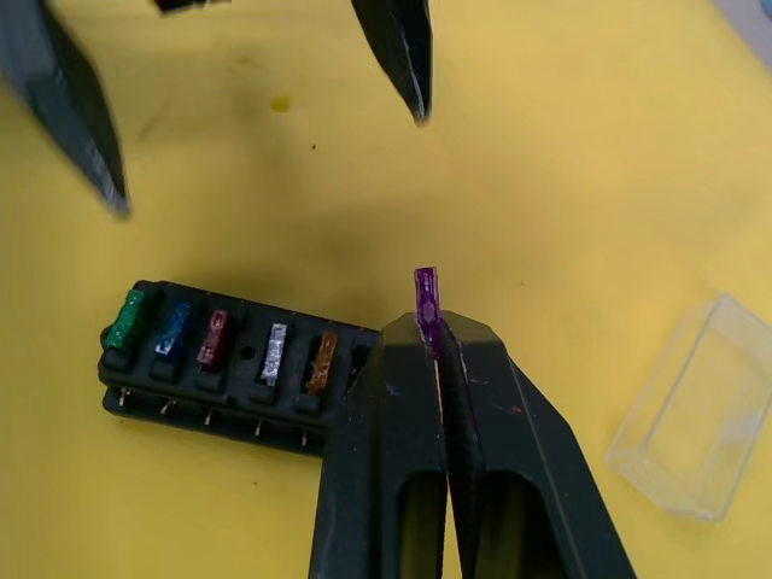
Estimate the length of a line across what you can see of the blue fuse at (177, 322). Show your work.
True size ≈ 1.9 cm
Edge pixels: (164, 358), (186, 302)
Apparent size = sqrt((186 - 164)^2 + (358 - 302)^2) = 60 px
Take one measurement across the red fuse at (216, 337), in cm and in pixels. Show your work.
True size ≈ 1.8 cm
Edge pixels: (206, 369), (225, 312)
Apparent size = sqrt((225 - 206)^2 + (369 - 312)^2) = 60 px
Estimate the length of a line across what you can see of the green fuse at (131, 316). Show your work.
True size ≈ 1.8 cm
Edge pixels: (116, 348), (143, 294)
Apparent size = sqrt((143 - 116)^2 + (348 - 294)^2) = 60 px
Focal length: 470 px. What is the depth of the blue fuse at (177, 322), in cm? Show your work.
Depth = focal length * true size / apparent size = 470 * 1.9 / 60 = 14.9 cm
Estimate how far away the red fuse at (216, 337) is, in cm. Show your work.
Depth = focal length * true size / apparent size = 470 * 1.8 / 60 = 14.1 cm
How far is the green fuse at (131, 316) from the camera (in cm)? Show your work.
Depth = focal length * true size / apparent size = 470 * 1.8 / 60 = 14.1 cm
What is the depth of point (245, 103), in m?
0.23
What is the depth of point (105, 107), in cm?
11.1
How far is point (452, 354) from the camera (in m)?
0.08
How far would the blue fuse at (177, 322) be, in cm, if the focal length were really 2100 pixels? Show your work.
Depth = focal length * true size / apparent size = 2100 * 1.9 / 60 = 66.5 cm
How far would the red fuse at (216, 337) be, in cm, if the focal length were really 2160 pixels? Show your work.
Depth = focal length * true size / apparent size = 2160 * 1.8 / 60 = 64.8 cm
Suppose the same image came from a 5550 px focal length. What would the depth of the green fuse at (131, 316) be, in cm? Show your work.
Depth = focal length * true size / apparent size = 5550 * 1.8 / 60 = 166.5 cm
